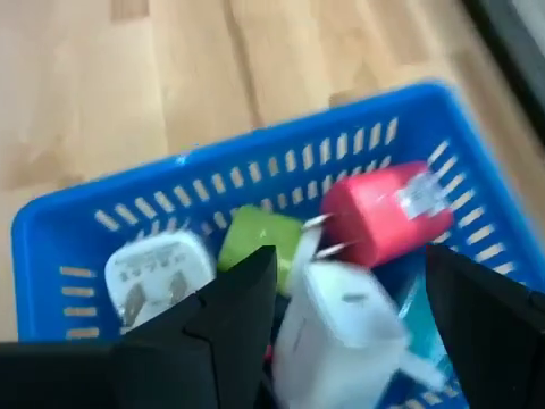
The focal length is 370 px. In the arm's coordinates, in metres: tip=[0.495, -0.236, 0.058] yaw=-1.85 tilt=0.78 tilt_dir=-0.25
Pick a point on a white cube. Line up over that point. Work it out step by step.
White cube: pixel (343, 324)
Where the gripper would land: (358, 270)
Error right in the image ≈ -0.005 m
Error up in the image ≈ -0.017 m
Image right, in the arm's axes = (cos(yaw), sin(yaw)) = (cos(-1.85), sin(-1.85)) = (-0.276, -0.961)
Image up, in the arm's axes = (-sin(yaw), cos(yaw)) = (0.961, -0.276)
Move = error right × image right + error up × image up = -0.005 × (-0.276, -0.961) + (-0.017) × (0.961, -0.276) = (-0.015, 0.009) m
Target = tip + move = (0.495, -0.236) + (-0.015, 0.009) = (0.480, -0.227) m
Length of the move = √((-0.015)² + 0.009²) = 0.017 m
Lined up before the move (within 0.02 m)? 0.017 < 0.02, so yes
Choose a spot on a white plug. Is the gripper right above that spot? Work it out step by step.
White plug: pixel (157, 273)
Where the gripper would land: (358, 270)
Error right in the image ≈ -0.061 m
Error up in the image ≈ -0.003 m
Image right, in the arm's axes = (cos(yaw), sin(yaw)) = (cos(-1.85), sin(-1.85)) = (-0.276, -0.961)
Image up, in the arm's axes = (-sin(yaw), cos(yaw)) = (0.961, -0.276)
Move = error right × image right + error up × image up = -0.061 × (-0.276, -0.961) + (-0.003) × (0.961, -0.276) = (0.014, 0.059) m
Target = tip + move = (0.495, -0.236) + (0.014, 0.059) = (0.509, -0.177) m
Length of the move = √(0.014² + 0.059²) = 0.061 m
Lined up (within 0.02 m)? 0.061 ≥ 0.02, so no
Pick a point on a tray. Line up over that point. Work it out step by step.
Tray: pixel (302, 125)
Where the gripper would land: (358, 270)
Error right in the image ≈ -0.019 m
Error up in the image ≈ 0.050 m
Image right, in the arm's axes = (cos(yaw), sin(yaw)) = (cos(-1.85), sin(-1.85)) = (-0.276, -0.961)
Image up, in the arm's axes = (-sin(yaw), cos(yaw)) = (0.961, -0.276)
Move = error right × image right + error up × image up = -0.019 × (-0.276, -0.961) + 0.050 × (0.961, -0.276) = (0.053, 0.004) m
Target = tip + move = (0.495, -0.236) + (0.053, 0.004) = (0.548, -0.232) m
Length of the move = √(0.053² + 0.004²) = 0.053 m
Lined up before the move (within 0.02 m)? 0.053 ≥ 0.02, so no
